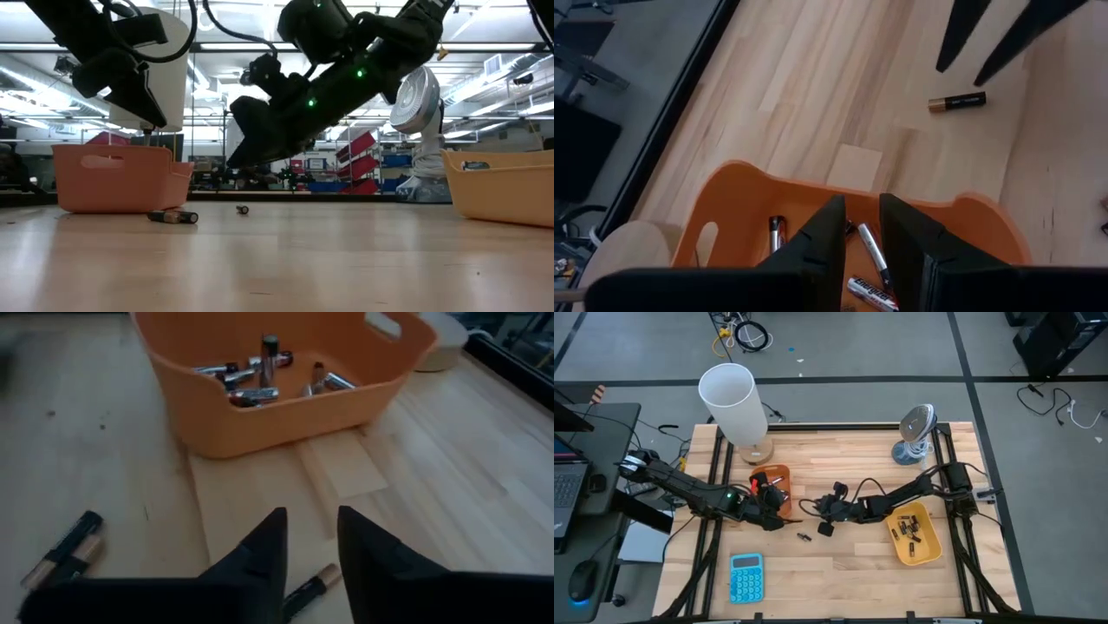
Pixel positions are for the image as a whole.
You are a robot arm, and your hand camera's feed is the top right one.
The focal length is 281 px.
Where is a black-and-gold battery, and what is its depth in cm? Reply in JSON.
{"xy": [956, 102], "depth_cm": 22.4}
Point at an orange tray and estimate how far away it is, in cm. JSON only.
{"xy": [735, 187], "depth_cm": 21.4}
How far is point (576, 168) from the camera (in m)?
1.80
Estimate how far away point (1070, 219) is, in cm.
17.5
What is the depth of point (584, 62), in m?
2.12
